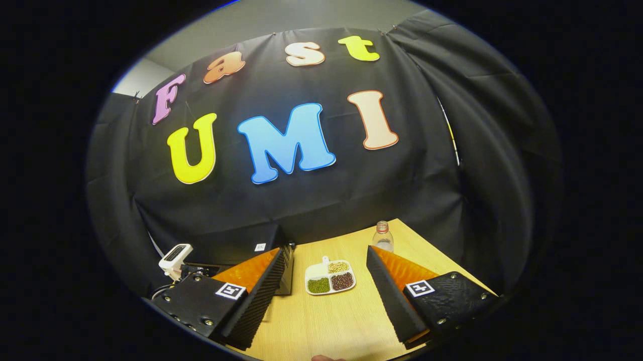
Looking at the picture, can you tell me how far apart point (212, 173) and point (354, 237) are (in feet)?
2.372

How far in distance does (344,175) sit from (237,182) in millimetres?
477

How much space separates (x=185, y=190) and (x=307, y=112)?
26.90 inches

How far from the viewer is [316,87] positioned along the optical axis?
2.102 ft

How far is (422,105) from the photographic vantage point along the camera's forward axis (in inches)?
27.22

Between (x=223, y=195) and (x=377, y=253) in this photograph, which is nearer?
(x=377, y=253)

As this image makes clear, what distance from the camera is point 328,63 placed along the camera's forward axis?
0.632 meters

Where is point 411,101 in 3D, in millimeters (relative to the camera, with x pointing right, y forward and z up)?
(492, 695, 525)

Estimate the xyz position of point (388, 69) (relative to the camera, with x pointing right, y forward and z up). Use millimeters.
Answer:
(383, 664, 766)

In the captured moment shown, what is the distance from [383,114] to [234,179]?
0.780m

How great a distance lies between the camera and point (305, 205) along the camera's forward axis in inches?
27.09

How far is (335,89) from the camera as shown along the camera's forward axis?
652 millimetres

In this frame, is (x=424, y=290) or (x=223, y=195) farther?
(x=223, y=195)

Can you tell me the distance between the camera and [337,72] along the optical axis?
0.643 m

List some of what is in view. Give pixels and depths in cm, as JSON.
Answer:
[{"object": "oven", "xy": [261, 245], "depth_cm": 43.9}, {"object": "plastic bottle", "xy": [384, 236], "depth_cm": 38.9}]

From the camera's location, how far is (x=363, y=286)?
0.396m

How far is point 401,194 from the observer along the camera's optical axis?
73.9 centimetres

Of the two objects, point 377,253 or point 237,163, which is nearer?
point 377,253
